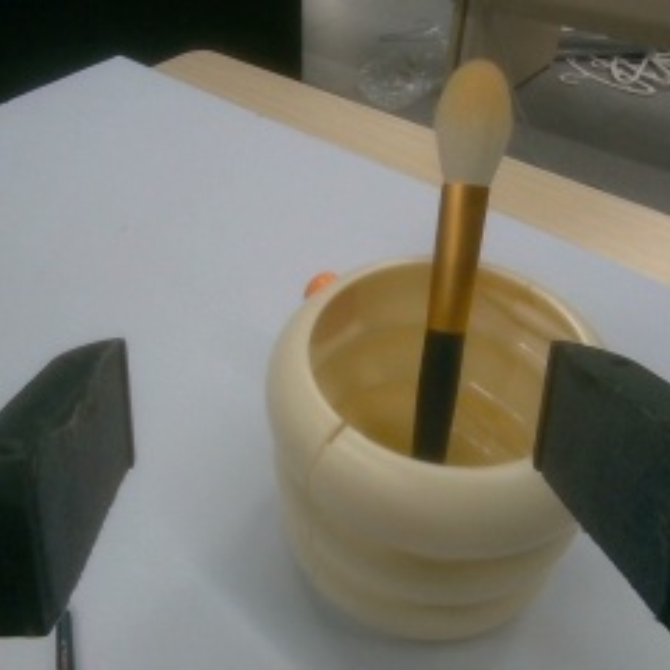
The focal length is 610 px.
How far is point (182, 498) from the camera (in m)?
0.255
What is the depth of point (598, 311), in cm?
32.0
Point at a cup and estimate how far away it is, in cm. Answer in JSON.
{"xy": [428, 542], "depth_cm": 15.5}
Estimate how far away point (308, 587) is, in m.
0.227
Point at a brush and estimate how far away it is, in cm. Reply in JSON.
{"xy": [473, 118], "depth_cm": 17.3}
